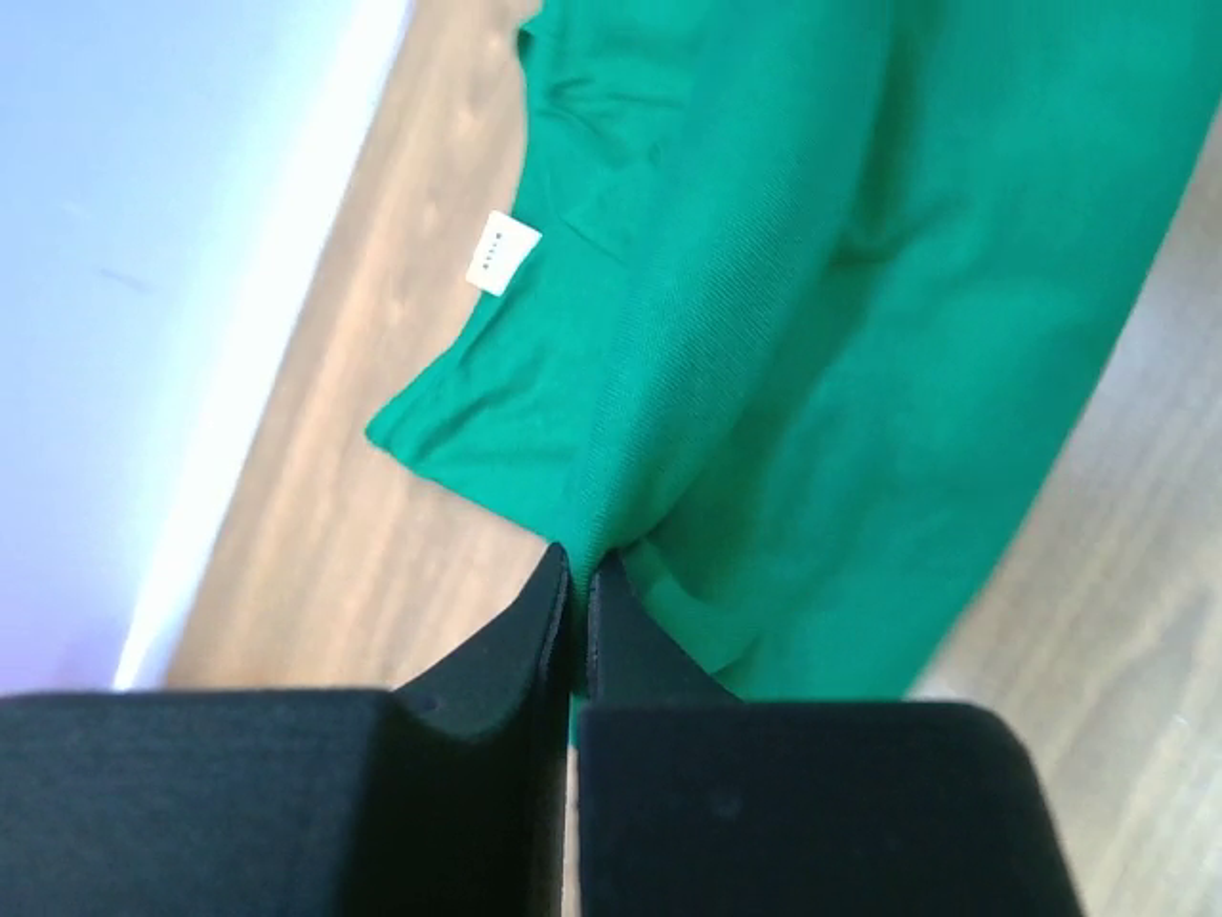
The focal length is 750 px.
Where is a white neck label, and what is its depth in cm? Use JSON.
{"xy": [501, 255], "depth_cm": 32.3}
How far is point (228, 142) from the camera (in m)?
0.353
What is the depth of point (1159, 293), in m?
0.213
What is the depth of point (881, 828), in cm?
2.9
